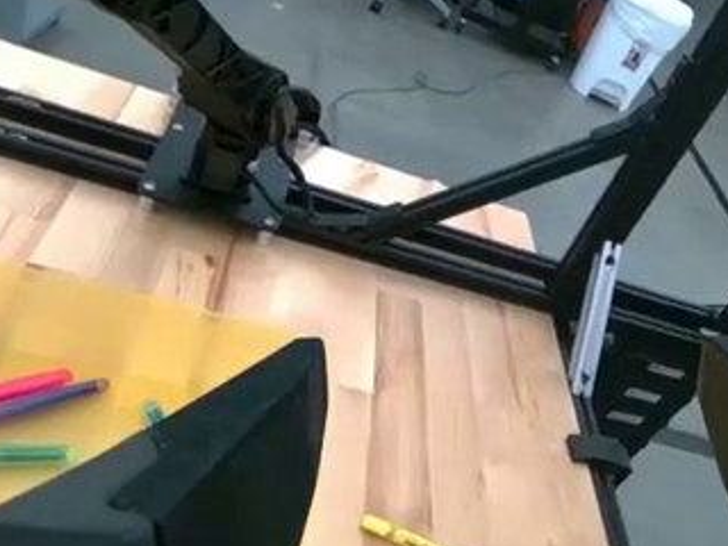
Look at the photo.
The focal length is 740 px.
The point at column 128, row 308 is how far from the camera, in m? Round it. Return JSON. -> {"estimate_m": 0.5}
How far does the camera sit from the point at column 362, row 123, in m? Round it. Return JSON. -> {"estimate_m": 2.9}
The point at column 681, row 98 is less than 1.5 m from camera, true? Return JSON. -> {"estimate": true}
